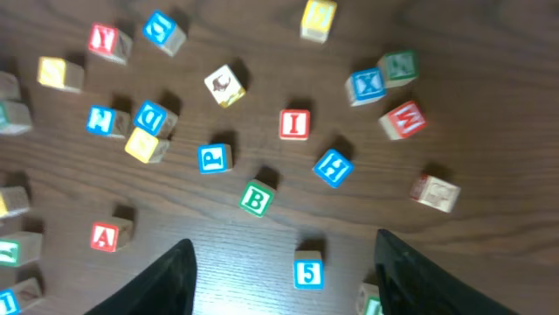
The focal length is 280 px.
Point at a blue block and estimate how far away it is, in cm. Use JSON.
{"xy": [333, 169], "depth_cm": 29.3}
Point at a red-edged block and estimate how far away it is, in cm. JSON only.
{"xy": [293, 117], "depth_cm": 29.6}
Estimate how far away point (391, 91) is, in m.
0.32
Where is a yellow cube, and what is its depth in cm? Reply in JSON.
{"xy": [146, 148], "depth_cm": 30.9}
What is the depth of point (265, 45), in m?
0.33
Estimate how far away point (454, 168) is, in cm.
31.3
